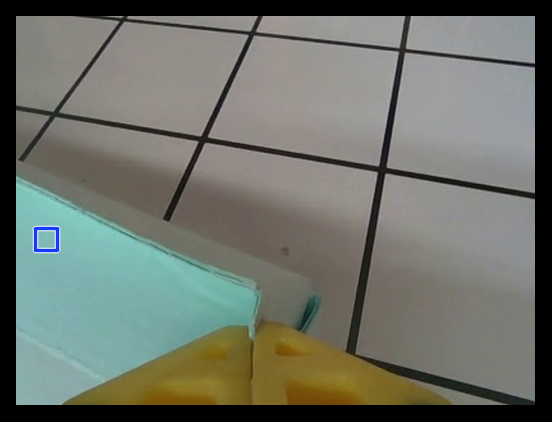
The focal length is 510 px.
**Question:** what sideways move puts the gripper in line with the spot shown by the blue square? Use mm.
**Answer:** Probably 49 mm left.

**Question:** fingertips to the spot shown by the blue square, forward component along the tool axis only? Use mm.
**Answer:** Approx. 33 mm.

